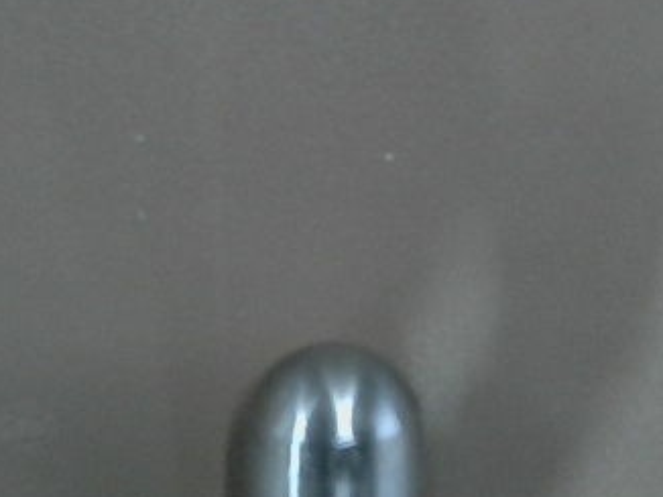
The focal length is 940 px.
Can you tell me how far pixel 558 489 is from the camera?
154mm

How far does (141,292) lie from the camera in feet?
0.46

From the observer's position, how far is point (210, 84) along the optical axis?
13.1 centimetres

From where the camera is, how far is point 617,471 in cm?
15.4

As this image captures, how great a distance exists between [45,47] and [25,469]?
0.07 metres

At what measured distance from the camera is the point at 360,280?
141 millimetres

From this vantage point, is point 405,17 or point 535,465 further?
point 535,465

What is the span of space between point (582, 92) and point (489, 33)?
1.6 cm

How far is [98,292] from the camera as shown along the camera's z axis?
0.453ft

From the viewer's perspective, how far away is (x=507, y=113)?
13.7cm

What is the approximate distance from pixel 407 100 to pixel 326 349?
3.9cm

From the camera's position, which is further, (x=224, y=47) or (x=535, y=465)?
(x=535, y=465)

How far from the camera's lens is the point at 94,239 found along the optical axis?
136 millimetres

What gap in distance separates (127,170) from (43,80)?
0.02 m

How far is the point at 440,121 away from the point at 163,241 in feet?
0.14

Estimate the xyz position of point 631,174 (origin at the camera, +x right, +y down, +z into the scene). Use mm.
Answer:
(43, -11, 141)

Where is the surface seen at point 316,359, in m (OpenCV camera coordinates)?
(-0.002, 0.017, 0.143)

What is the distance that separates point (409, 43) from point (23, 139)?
0.06 m

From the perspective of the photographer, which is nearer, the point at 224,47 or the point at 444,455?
the point at 224,47

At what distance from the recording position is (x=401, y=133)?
5.35 inches

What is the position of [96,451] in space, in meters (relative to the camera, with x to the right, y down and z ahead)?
(-0.037, 0.032, 0.145)
